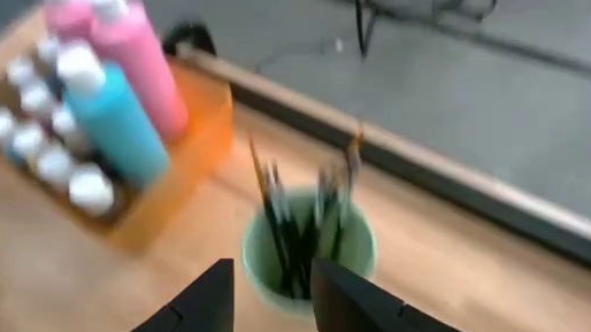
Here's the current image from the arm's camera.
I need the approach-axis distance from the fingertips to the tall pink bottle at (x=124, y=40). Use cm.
23.9 centimeters

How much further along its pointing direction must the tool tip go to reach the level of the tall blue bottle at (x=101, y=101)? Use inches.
7.2 inches

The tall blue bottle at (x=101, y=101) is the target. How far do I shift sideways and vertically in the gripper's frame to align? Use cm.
left 11.3 centimeters; up 3.3 centimeters

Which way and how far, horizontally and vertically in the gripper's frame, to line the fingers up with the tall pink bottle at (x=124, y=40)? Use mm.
left 108 millimeters; up 77 millimeters

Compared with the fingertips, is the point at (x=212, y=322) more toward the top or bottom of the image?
bottom

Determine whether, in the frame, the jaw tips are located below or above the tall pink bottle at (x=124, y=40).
below

